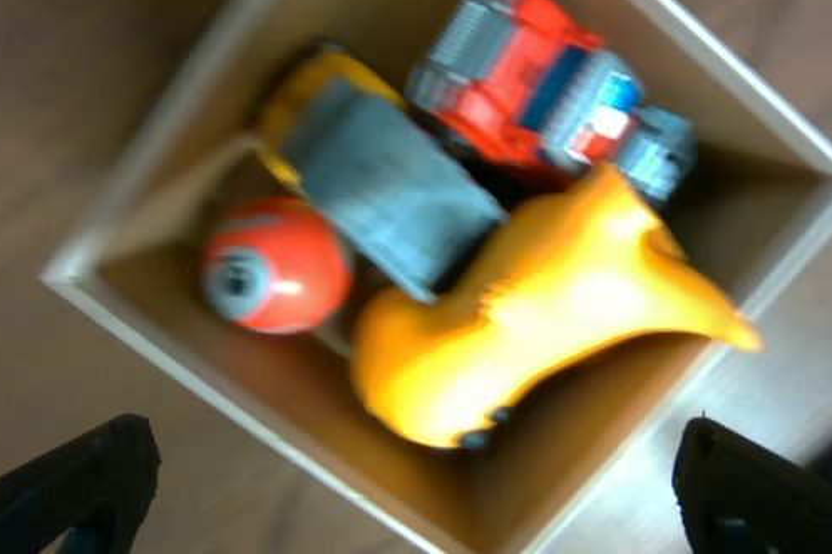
Does the hand have to go higher or lower in its camera image to point at the toy vehicle seen at <528, 92>?
Up

Robot, how far forward along the approach axis is the toy vehicle seen at <528, 92> from your fingertips?
120 mm

Is it a move to the right to line the TCP up with the toy vehicle seen at <528, 92>? (Y/N)
Y

